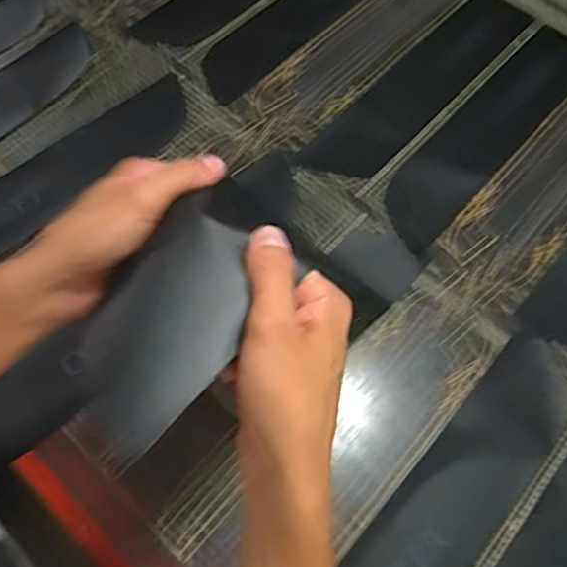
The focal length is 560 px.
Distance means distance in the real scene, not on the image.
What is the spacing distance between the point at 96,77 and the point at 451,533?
0.831m

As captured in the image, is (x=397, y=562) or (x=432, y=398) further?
(x=432, y=398)

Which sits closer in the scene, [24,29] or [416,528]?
[416,528]

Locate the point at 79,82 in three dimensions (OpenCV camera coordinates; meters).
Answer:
(-0.332, -0.327, 0.893)

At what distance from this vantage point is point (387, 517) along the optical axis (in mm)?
669

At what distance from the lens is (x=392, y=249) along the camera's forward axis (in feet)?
2.654

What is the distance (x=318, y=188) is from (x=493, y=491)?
46.2 centimetres

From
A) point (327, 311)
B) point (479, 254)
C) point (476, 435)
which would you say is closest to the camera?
point (327, 311)

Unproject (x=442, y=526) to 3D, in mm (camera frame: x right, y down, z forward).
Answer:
(180, 275, 663)

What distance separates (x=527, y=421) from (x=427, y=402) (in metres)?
0.122

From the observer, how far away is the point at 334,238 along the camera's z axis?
0.815 meters

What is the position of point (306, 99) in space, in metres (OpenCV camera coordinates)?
(0.037, -0.304, 0.919)

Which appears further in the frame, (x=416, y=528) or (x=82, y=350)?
(x=416, y=528)

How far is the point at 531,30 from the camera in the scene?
1.026 meters

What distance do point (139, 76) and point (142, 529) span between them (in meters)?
0.683

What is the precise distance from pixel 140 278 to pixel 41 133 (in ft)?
2.219

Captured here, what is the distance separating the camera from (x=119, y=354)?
29.2 cm

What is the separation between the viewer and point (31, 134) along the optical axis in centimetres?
85.5

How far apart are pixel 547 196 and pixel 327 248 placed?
35.3 cm

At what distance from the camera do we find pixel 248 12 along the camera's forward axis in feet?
3.272

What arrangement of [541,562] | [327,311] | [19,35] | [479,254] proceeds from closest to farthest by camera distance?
[327,311], [541,562], [479,254], [19,35]

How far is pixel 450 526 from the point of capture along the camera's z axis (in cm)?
66.4

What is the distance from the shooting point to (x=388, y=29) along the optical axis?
1.019 meters
